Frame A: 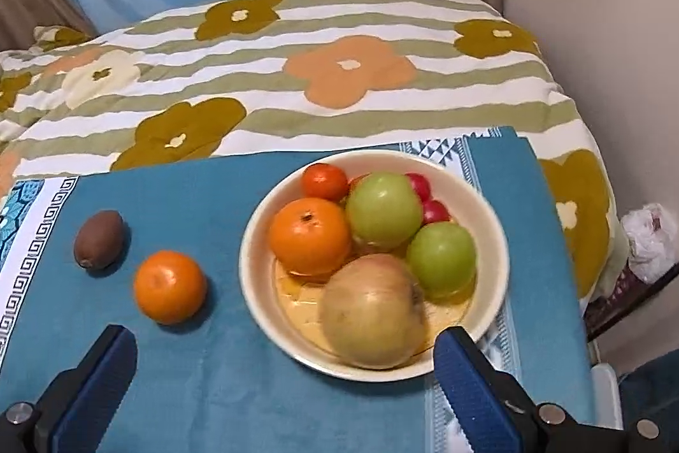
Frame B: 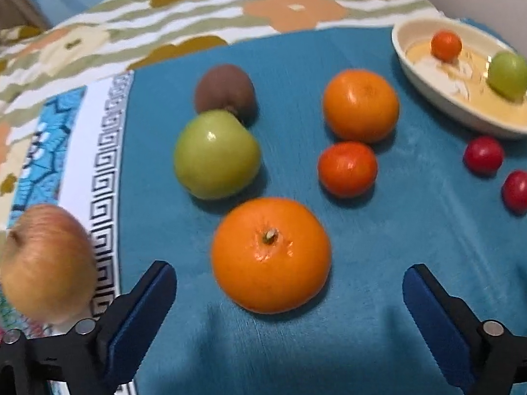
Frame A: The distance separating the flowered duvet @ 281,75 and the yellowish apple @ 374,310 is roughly 0.715m.
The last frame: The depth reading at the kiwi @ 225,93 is 0.210m.
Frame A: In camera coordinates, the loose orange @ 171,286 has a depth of 0.279m.
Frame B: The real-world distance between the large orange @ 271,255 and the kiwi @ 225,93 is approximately 0.134m.
